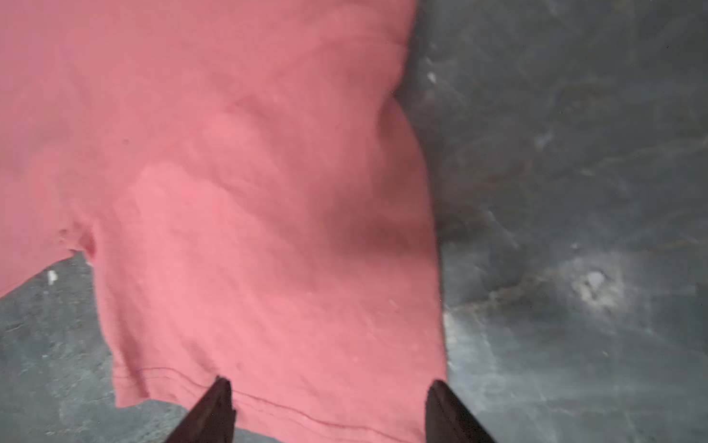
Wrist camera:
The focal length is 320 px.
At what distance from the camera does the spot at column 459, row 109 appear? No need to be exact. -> ~11cm
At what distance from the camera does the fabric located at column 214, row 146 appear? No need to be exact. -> ~14cm
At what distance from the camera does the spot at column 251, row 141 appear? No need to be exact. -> ~14cm
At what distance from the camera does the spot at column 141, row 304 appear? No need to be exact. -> ~19cm
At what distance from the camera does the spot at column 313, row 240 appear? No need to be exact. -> ~14cm
